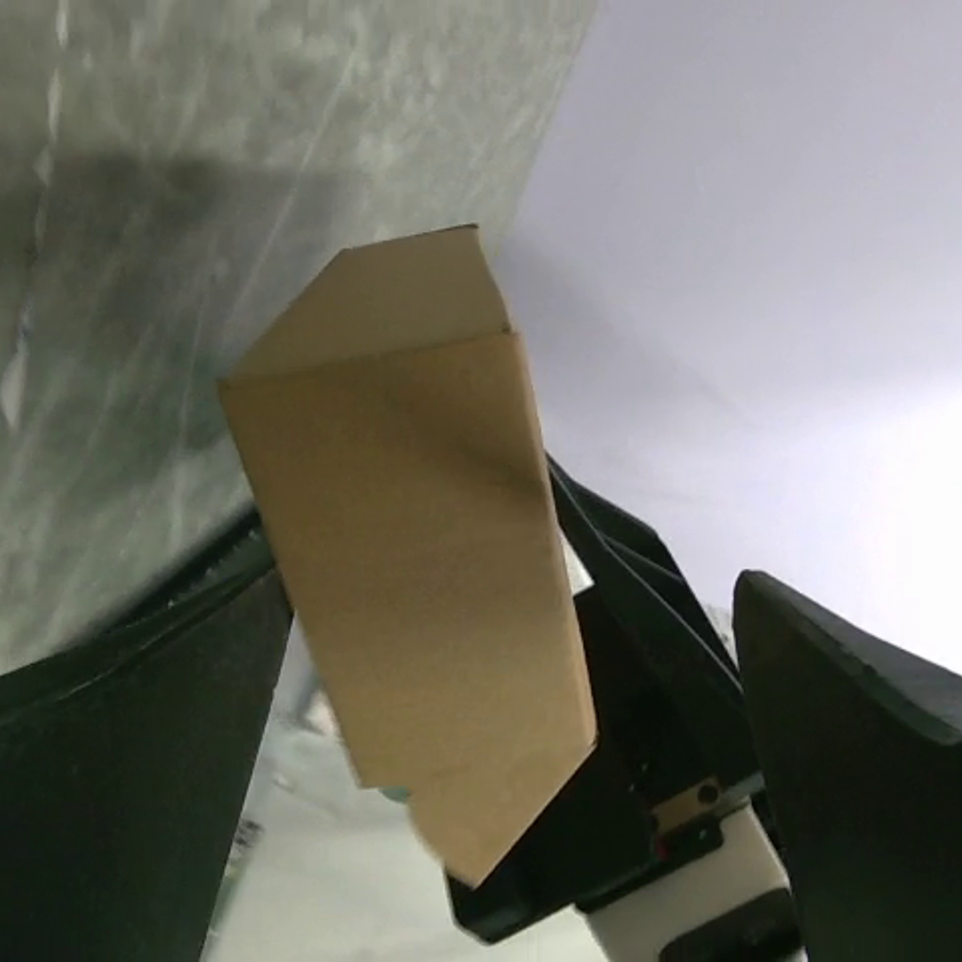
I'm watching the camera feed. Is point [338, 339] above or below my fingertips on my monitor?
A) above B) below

A) above

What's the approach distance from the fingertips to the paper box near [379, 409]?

1.2 cm

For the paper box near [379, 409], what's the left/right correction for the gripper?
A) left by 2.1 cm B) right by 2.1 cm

A) left by 2.1 cm

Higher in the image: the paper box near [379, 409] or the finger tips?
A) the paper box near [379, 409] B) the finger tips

A) the paper box near [379, 409]

